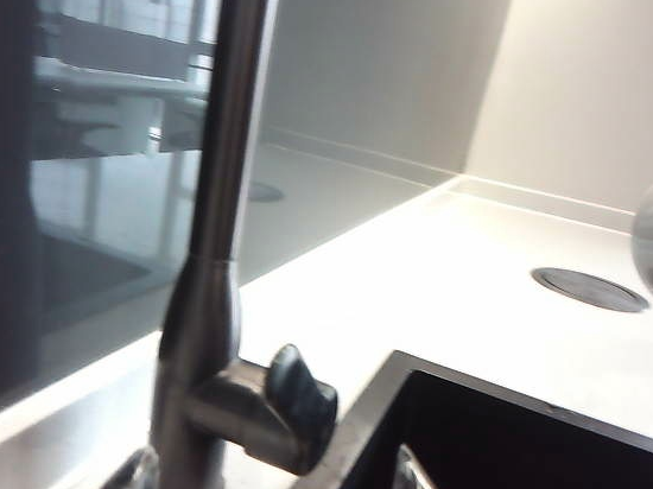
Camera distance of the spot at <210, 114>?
about 0.233 m

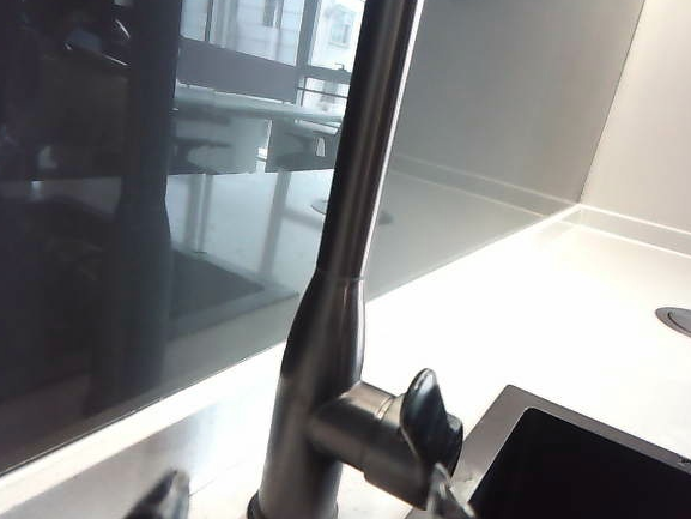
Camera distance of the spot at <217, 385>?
about 0.312 m

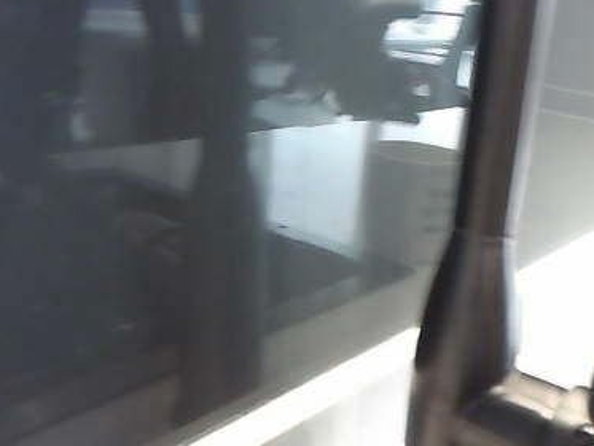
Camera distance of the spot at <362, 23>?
about 0.293 m

